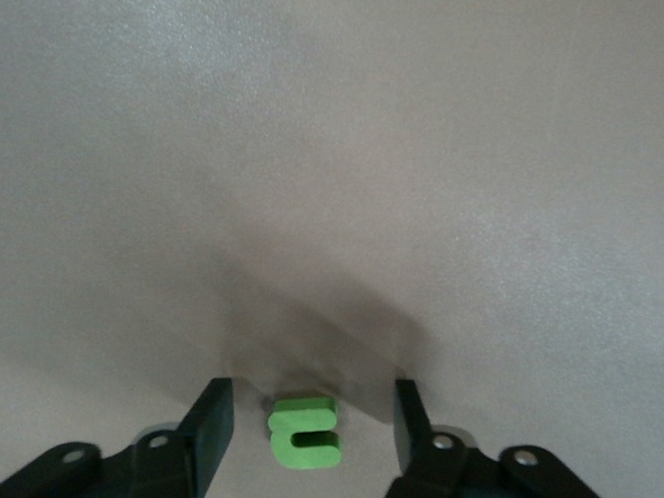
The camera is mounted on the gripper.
**I want to know how far the green foam letter at (305, 431) is from the camera. Report lengths in mm. Digits only.**
150

**How much distance separates the camera from the spot at pixel (467, 215) in mm? Digits only.**
143

**Looking at this photo, what's the depth of the spot at pixel (154, 126) in mm? Digits only.**
143

**The spot at pixel (309, 476) is it farther from camera than the spot at pixel (609, 69)? True or false?**
true

**Find the depth of the spot at pixel (260, 144). Report lengths in mm. Digits only.**
142

**Depth estimate for the spot at pixel (55, 98), please. Report lengths in mm. Digits only.**
143

